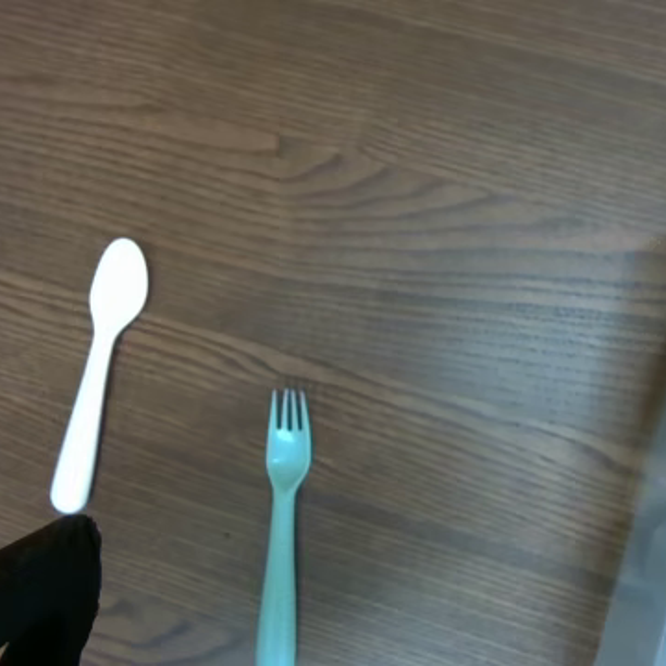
Query: From the camera's spot, on which side of the light blue fork near (289, 435) should I tell someone to look for the white spoon near (121, 278), right or left?
Result: Left
Query: Viewing this photo upside down, on which side of the white spoon near (121, 278) does the light blue fork near (289, 435) appear: right or left?
Result: Left
